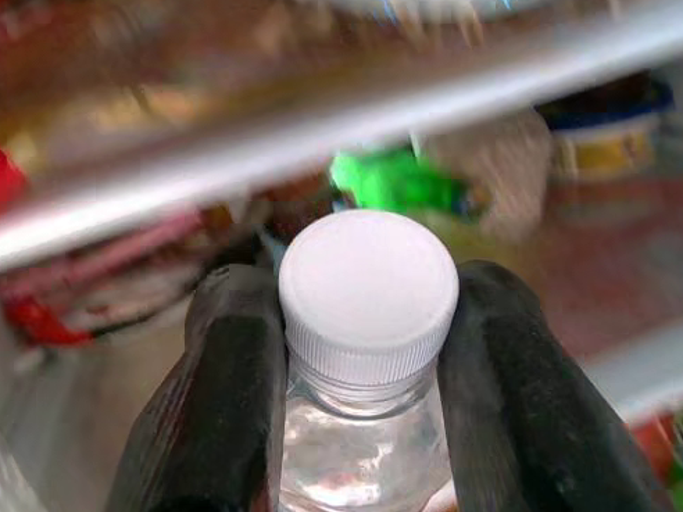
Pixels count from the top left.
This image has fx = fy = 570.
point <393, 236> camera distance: 3.6 inches.
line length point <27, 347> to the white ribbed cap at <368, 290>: 14.7 inches.
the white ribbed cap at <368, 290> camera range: 3.4 inches.
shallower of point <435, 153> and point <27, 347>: Point <27, 347>.
